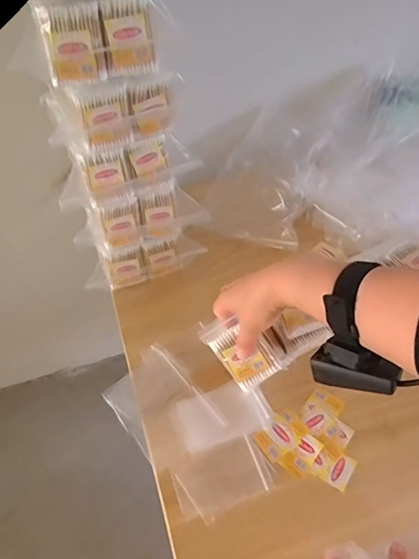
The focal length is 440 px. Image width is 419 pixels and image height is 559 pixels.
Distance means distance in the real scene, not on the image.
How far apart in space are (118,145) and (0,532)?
30.53 inches

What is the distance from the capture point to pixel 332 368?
370 millimetres

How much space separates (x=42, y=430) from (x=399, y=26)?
1.505 meters

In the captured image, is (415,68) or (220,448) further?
(415,68)

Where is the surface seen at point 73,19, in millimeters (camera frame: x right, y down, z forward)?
(-131, -250, 430)

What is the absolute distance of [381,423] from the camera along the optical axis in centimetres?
51.6

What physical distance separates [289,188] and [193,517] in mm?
484

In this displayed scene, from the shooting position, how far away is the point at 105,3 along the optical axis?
436 mm

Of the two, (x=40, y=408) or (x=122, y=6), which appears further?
(x=40, y=408)

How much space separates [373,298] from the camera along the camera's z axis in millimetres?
328

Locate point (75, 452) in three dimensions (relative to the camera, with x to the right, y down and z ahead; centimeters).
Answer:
(-28.5, 36.7, 91.9)

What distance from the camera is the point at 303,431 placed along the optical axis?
0.513m

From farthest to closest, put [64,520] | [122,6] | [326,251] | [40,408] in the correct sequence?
[40,408], [64,520], [326,251], [122,6]

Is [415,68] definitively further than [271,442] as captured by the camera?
Yes

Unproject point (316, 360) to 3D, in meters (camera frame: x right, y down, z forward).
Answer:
(0.093, 0.070, 0.380)

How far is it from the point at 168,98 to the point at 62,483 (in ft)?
2.561

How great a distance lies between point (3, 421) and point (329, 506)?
91.7 cm

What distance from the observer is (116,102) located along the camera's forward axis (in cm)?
48.9

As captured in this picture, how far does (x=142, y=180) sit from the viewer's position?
0.580m

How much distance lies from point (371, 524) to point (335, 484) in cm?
5.0

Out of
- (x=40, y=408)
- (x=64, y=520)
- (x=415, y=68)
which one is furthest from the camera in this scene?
(x=415, y=68)

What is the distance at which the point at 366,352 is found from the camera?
351mm

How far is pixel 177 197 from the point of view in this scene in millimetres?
618
